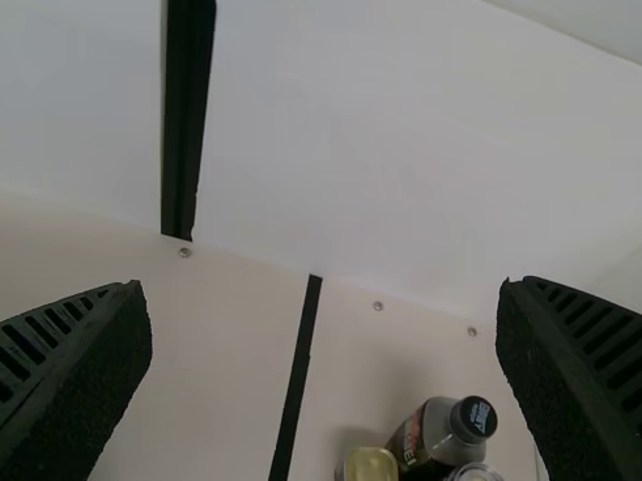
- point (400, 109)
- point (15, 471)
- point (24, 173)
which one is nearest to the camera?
point (15, 471)

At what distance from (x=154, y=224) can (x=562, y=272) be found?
502 mm

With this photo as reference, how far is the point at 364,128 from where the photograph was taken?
0.487 meters

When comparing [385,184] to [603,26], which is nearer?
[603,26]

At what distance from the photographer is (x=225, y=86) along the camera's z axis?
0.477m

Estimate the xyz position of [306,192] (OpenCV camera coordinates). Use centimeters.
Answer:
(-1.5, -5.2, 56.7)

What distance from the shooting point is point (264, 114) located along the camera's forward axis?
494 millimetres

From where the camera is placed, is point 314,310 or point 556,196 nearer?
point 556,196

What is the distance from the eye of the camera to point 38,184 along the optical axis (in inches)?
24.63

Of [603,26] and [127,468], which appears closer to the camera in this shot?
[603,26]

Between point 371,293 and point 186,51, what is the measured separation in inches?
15.01

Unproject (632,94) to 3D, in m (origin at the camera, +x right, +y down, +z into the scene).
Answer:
(0.261, -0.123, 0.414)

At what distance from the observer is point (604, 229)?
53.6 cm

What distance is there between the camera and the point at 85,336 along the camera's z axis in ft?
0.307

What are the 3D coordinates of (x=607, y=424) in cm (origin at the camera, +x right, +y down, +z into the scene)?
(4.0, 2.5, 6.7)

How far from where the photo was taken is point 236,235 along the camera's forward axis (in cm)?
64.3

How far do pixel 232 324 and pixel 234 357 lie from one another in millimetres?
42

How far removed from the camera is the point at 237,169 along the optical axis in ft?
1.821

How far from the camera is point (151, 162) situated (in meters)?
0.569

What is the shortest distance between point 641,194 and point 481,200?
15.7 cm

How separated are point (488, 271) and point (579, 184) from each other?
16.7 centimetres

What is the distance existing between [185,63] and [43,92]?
159 millimetres

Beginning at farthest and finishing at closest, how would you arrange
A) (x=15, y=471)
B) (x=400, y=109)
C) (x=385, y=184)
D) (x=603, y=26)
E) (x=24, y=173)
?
(x=24, y=173) → (x=385, y=184) → (x=400, y=109) → (x=603, y=26) → (x=15, y=471)
